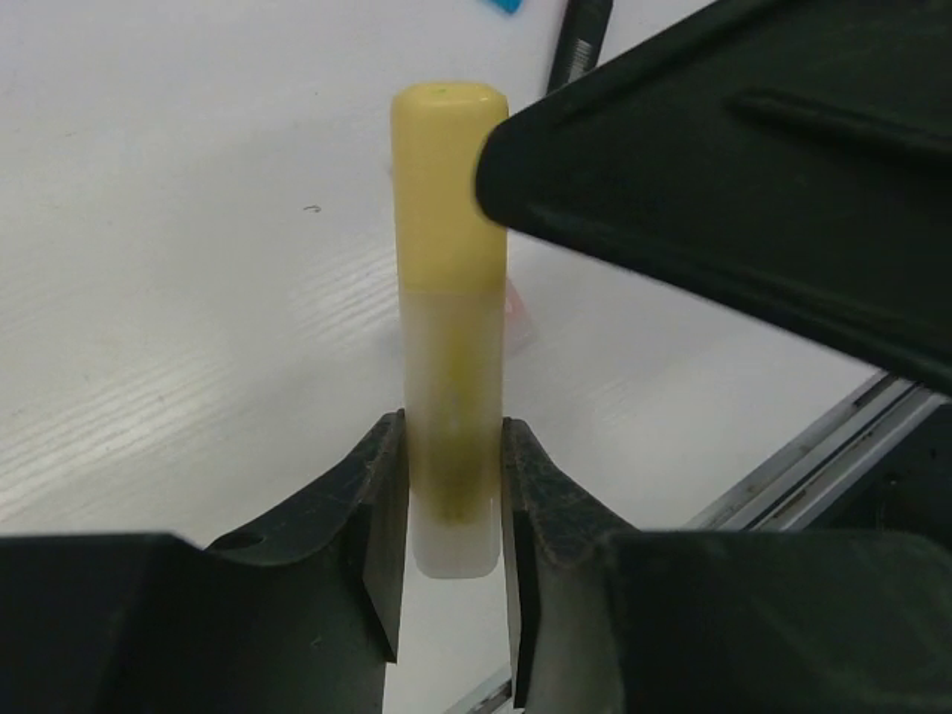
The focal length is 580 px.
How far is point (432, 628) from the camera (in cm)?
27.8
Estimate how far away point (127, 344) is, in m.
0.249
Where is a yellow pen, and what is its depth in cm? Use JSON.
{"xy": [451, 252], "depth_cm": 12.2}
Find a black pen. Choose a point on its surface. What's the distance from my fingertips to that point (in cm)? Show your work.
Where the fingertips would meet: at (457, 428), depth ~ 14.9 cm
Black pen: at (580, 26), depth ~ 32.8 cm
Forward = object depth - fingertip depth = 32.8 - 14.9 = 17.9 cm
Right of the fingertips ~ 6.3 cm
Down from the fingertips ~ -20.9 cm
Straight-line distance = sqrt(forward**2 + right**2 + down**2) = sqrt(17.9**2 + 6.3**2 + (-20.9)**2) = 28.2 cm
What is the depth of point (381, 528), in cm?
10.0
